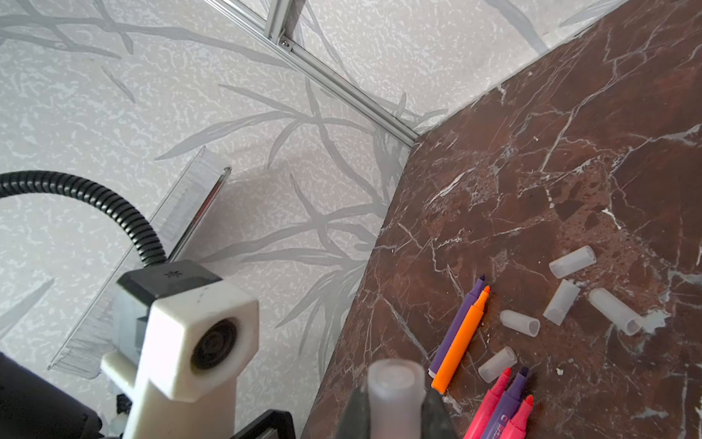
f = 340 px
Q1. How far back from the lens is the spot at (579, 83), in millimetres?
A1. 385 millimetres

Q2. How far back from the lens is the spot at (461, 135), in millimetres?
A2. 606 millimetres

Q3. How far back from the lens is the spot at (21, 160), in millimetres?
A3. 618 millimetres

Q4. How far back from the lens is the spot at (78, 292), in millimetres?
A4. 624 millimetres

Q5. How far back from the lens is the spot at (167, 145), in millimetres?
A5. 693 millimetres

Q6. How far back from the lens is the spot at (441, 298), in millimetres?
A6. 449 millimetres

